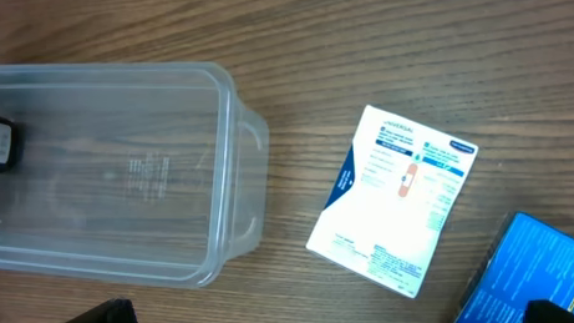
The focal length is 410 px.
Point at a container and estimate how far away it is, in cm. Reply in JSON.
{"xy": [128, 201], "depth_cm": 35.4}
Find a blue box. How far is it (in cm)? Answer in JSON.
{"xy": [543, 265], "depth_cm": 25.4}
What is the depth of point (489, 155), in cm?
29.4
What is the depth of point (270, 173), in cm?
32.9
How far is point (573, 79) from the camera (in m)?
0.286
